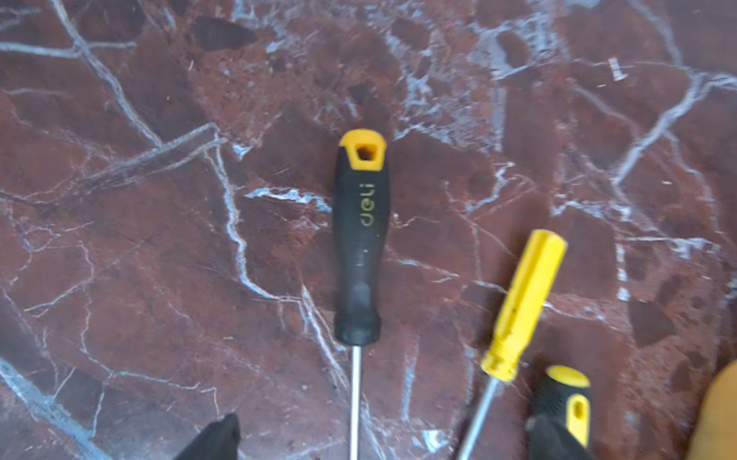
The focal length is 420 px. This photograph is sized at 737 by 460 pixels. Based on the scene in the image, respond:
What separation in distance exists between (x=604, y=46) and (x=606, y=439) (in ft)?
0.64

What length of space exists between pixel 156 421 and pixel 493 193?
0.597 ft

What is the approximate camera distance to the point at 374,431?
0.20 meters

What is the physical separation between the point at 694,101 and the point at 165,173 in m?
0.28

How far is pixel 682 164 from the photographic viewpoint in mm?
223

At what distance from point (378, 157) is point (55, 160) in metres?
0.14

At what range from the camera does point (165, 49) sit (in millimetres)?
188

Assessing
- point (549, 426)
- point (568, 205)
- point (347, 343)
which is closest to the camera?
point (549, 426)

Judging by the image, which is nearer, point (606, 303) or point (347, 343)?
point (347, 343)

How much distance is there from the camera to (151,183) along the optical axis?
0.614 feet

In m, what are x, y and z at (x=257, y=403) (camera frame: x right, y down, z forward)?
(-0.049, 0.072, 0.193)

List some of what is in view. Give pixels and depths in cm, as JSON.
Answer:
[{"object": "black-handled screwdriver", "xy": [360, 255], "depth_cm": 17.7}]

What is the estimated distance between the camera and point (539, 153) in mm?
212

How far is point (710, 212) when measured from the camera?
0.737ft

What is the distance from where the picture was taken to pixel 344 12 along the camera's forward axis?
0.20m

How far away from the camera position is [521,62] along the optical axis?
0.691 ft

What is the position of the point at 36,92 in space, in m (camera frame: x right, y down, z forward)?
(-0.142, -0.056, 0.181)

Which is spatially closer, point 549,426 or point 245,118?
point 549,426
